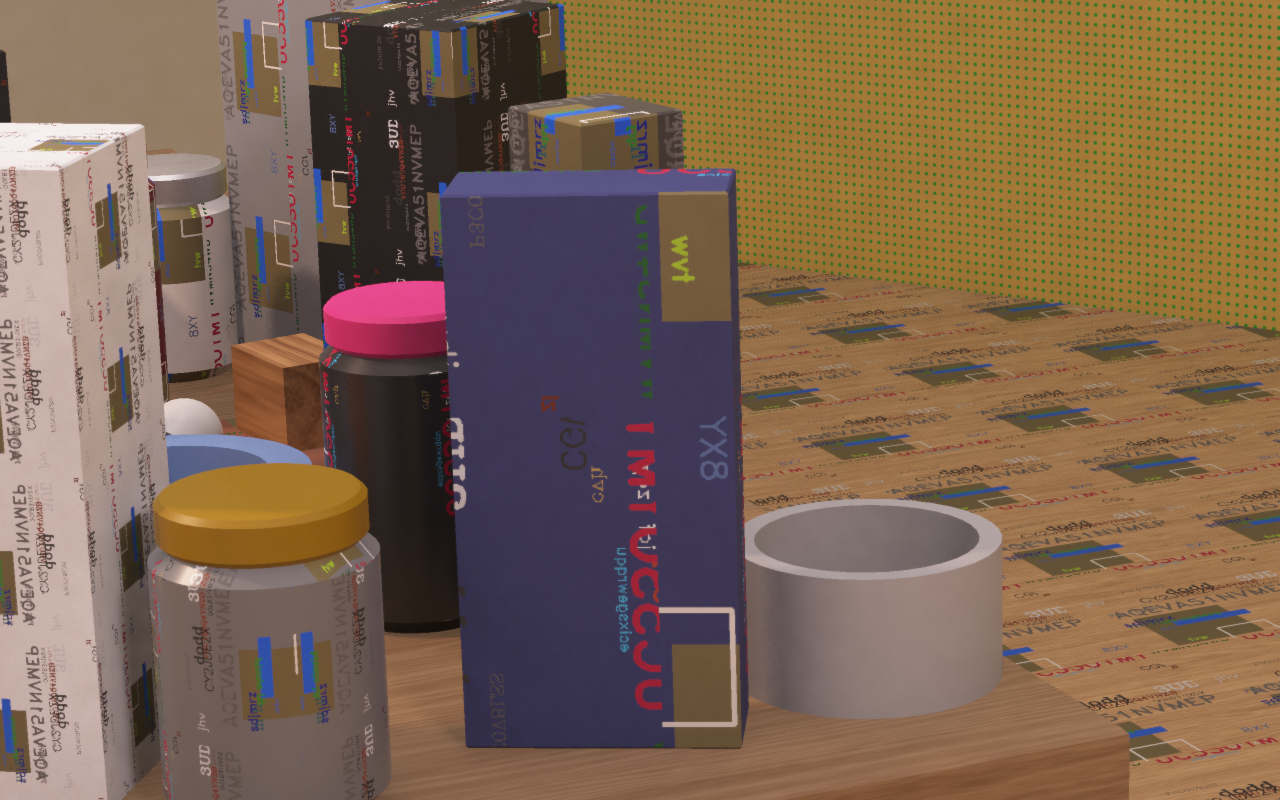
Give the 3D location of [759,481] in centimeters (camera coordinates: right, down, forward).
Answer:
(14.2, 9.7, 402.4)

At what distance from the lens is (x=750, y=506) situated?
1350 mm

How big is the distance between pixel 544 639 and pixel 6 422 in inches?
7.31

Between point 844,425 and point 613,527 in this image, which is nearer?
point 613,527

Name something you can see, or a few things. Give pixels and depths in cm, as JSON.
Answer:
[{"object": "block", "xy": [279, 390], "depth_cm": 143.6}]

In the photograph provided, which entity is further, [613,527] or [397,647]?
[397,647]

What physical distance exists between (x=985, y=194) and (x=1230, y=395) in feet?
2.194

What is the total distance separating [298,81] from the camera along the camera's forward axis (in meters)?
1.507

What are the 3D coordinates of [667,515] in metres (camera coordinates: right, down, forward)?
(0.009, 0.036, 1.072)

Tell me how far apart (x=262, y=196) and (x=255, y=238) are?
2.2 centimetres

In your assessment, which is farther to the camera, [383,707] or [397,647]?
[397,647]

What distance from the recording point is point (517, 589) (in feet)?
3.554

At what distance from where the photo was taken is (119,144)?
104.6cm

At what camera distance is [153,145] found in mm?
4651

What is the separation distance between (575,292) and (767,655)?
5.93 inches

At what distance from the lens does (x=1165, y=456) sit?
407.3 centimetres

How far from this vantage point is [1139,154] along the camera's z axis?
15.466 ft

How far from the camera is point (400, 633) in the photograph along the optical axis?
1213 millimetres
